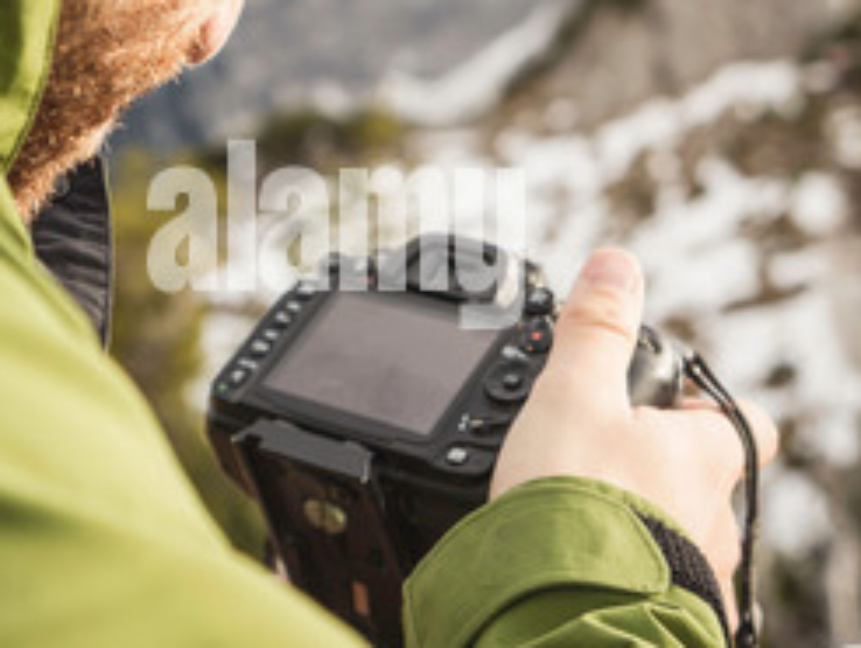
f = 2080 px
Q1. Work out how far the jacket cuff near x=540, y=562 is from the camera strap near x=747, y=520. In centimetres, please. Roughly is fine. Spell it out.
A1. Eighteen centimetres.

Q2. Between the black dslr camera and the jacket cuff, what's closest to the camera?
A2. The jacket cuff.

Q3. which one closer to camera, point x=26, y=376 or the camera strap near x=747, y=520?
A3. Point x=26, y=376.

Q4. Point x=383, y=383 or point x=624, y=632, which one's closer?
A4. Point x=624, y=632.

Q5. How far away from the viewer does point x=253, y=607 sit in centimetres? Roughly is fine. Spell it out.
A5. Fifty-two centimetres.

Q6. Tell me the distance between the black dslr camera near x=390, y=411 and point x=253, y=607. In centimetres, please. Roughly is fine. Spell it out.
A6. Thirty-one centimetres.

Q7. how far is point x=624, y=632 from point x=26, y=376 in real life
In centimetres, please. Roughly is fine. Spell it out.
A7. Twenty-four centimetres.

